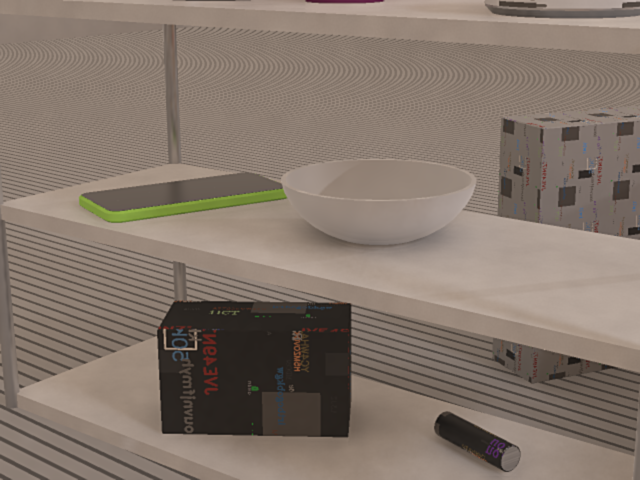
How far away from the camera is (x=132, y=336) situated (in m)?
0.994

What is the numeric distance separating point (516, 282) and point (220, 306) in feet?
0.837

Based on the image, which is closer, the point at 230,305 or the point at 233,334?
the point at 233,334

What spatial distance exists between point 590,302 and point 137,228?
0.306 meters

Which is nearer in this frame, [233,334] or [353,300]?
[353,300]

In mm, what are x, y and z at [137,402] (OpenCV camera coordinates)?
(-135, 120, 828)

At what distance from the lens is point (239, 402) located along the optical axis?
76.6 centimetres

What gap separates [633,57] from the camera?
10.161 ft

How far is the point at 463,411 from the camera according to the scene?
80.9 cm

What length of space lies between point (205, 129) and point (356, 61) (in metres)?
1.107

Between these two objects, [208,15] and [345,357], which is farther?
[345,357]

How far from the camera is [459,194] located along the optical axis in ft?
2.214

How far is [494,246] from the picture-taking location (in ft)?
2.269

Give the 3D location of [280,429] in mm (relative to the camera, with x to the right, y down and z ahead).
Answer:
(-27, 130, 769)

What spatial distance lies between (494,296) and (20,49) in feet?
10.027

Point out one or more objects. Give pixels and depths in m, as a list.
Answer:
- box (255, 368): 0.758 m
- battery (477, 441): 0.729 m

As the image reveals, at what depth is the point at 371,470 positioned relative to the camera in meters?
0.722

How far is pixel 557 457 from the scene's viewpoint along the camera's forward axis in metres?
0.738
